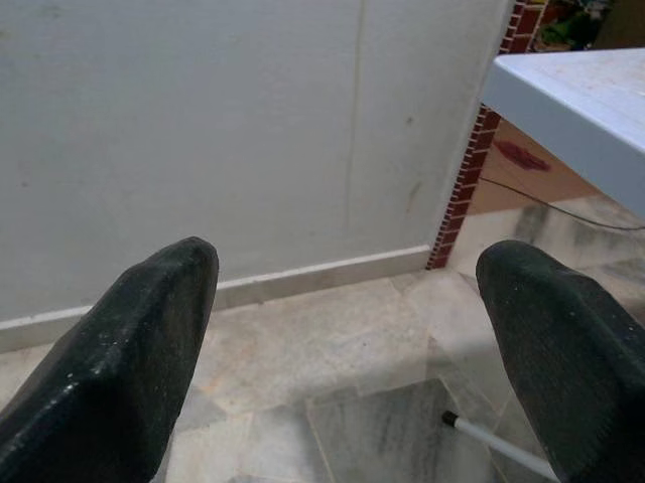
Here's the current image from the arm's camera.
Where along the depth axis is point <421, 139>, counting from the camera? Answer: 92.6 cm
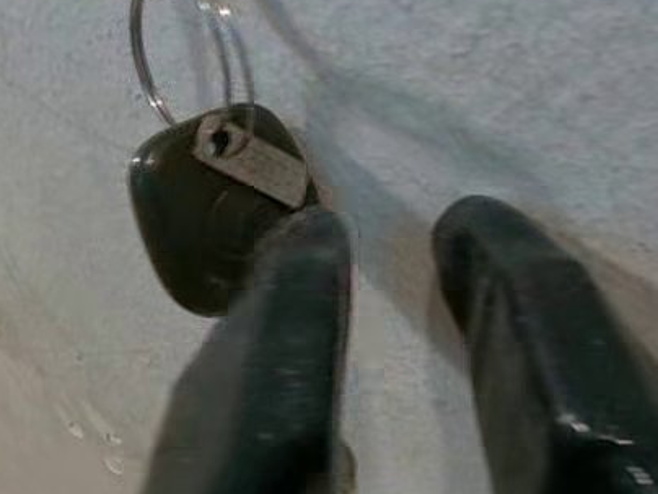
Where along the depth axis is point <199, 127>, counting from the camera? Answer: 11.3 cm
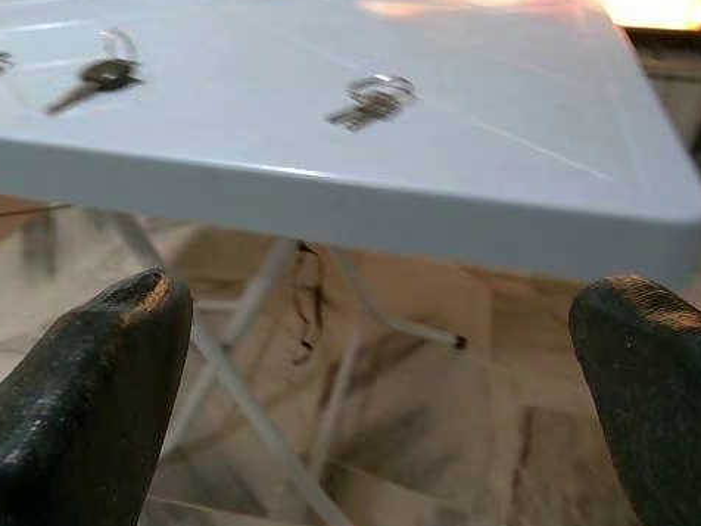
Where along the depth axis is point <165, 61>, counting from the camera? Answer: 46.7 cm
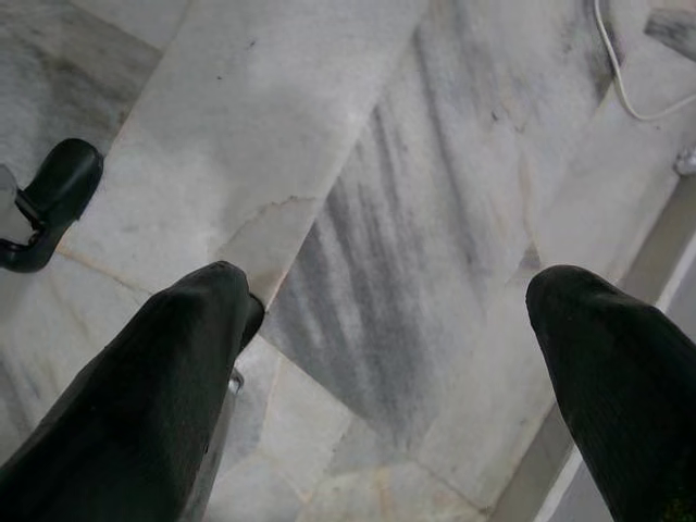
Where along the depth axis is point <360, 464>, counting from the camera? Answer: 68.0 cm
